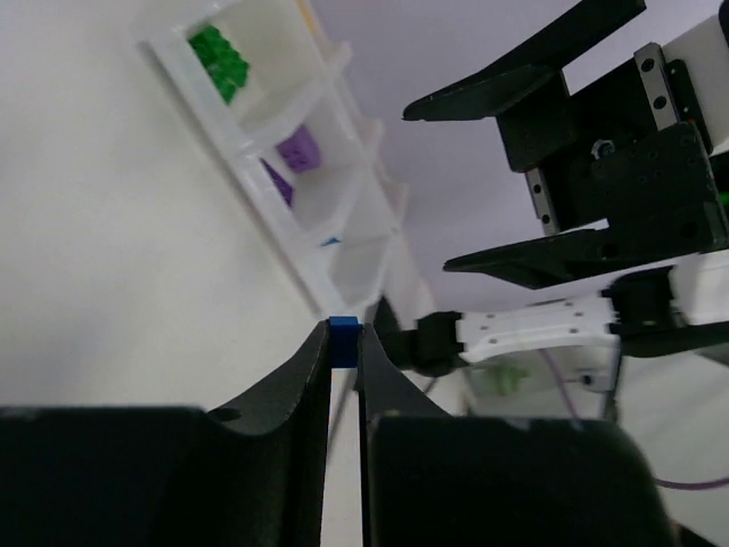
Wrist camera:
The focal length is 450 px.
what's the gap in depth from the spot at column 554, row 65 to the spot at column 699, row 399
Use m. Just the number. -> 0.785
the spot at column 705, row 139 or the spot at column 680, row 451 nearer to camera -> spot at column 705, row 139
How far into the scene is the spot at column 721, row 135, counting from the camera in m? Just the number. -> 0.206
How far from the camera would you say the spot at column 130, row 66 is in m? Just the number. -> 0.380
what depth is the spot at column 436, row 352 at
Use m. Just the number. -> 0.630
